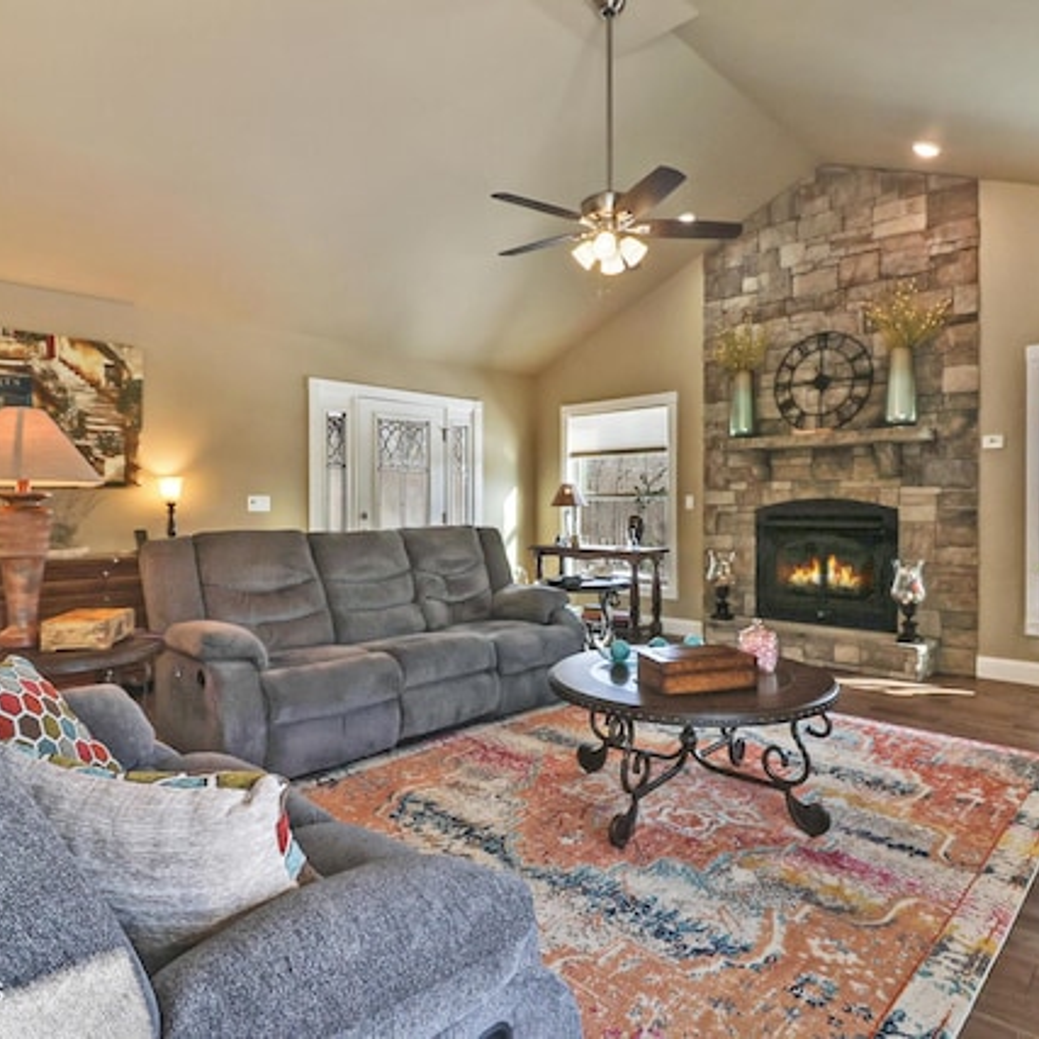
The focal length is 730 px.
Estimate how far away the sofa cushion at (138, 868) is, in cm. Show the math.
Edge pixels: (25, 785), (285, 787)
Physical size ≈ 33.7 cm
Size in pixels = √((285 - 25)² + (787 - 785)²) = 260 px
Distance from the camera = focal length × physical size / size in pixels = 730 × 33.7 / 260 = 94.6 cm
